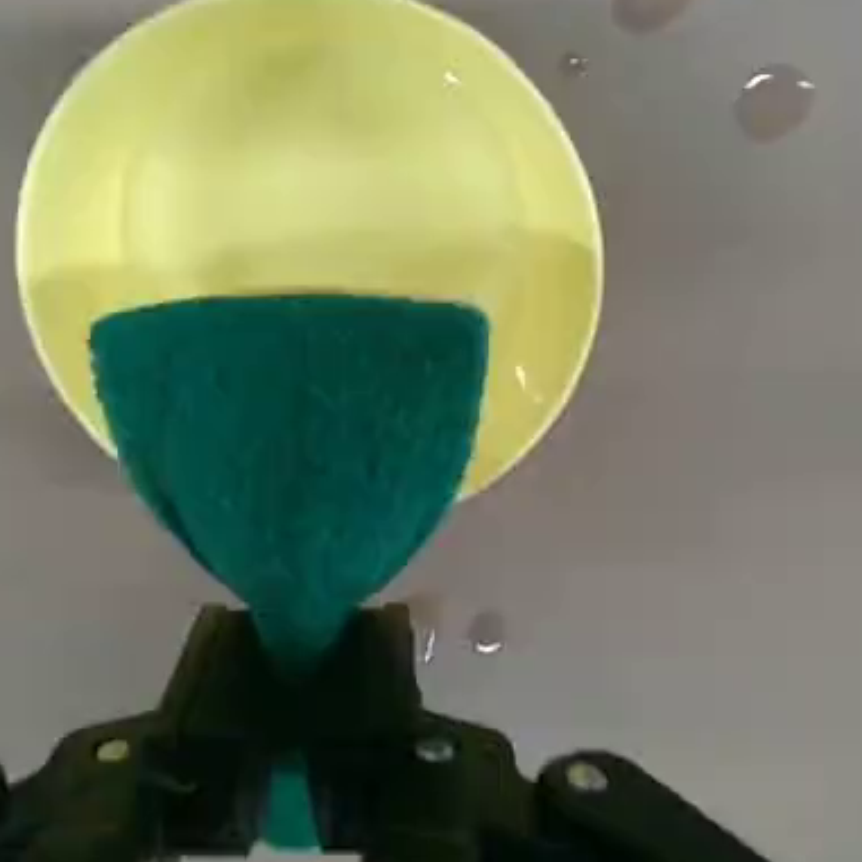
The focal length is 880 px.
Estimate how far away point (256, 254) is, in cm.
21.8
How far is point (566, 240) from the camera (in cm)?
18.4
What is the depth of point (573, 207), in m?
0.175
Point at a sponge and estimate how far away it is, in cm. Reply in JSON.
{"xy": [290, 458], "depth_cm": 12.6}
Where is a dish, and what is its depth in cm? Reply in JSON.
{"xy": [308, 164], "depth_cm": 20.8}
